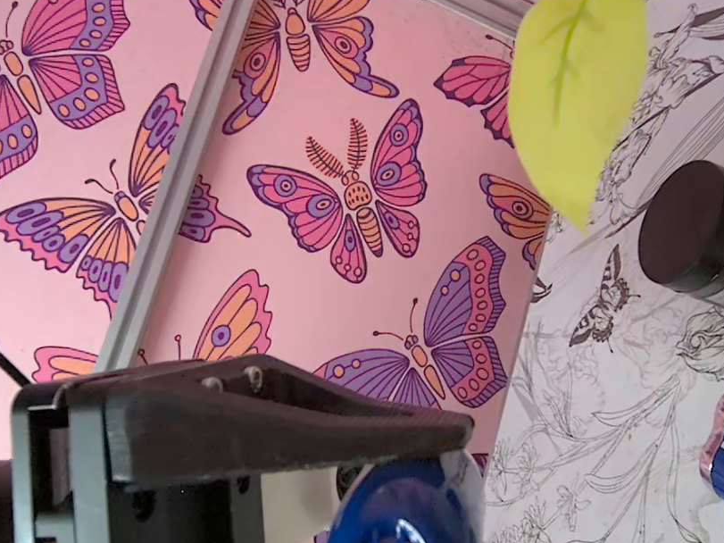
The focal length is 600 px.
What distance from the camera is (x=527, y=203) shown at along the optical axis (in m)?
0.739

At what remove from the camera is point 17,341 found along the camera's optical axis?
637 mm

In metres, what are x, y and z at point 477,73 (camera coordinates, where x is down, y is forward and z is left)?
(-0.229, 0.739, -0.144)

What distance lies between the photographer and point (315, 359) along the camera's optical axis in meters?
0.685

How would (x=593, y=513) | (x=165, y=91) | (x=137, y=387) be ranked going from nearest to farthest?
(x=137, y=387), (x=593, y=513), (x=165, y=91)

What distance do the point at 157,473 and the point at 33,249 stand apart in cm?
59.3

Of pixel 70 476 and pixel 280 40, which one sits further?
pixel 280 40

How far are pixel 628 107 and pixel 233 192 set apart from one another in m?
0.614

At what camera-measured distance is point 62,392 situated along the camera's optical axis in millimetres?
143

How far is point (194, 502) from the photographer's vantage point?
0.544ft

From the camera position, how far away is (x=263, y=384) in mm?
172

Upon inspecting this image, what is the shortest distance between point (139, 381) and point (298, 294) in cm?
55.0

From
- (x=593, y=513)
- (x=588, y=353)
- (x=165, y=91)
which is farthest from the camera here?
(x=165, y=91)

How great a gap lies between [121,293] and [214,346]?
10.8 cm

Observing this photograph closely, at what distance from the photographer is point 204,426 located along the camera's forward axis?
136 mm

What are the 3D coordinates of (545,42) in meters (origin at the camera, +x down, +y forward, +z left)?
(-0.042, 0.118, -0.036)

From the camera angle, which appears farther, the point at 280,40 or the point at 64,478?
the point at 280,40

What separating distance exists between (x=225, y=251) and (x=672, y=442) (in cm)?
47.9

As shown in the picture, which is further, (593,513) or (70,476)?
(593,513)

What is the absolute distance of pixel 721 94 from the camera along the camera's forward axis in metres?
0.423

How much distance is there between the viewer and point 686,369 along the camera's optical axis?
379mm

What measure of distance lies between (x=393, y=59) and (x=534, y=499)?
0.484 metres

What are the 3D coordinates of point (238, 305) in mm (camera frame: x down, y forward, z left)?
(35, 676, 135)
